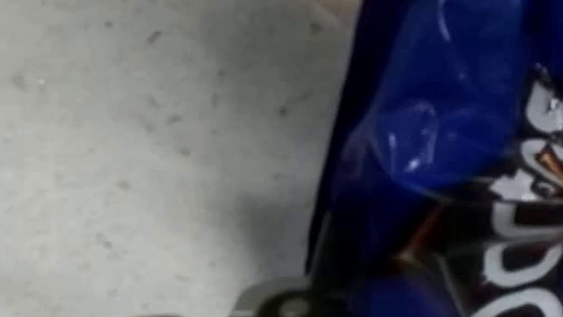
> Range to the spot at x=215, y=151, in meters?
0.191 meters
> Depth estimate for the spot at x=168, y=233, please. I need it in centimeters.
20.2 centimeters
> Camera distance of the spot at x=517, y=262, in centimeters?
13.7 centimeters
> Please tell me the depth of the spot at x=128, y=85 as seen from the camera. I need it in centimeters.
18.6 centimeters
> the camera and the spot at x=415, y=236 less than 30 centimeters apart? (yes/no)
yes
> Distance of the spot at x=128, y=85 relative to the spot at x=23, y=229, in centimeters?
4.6 centimeters
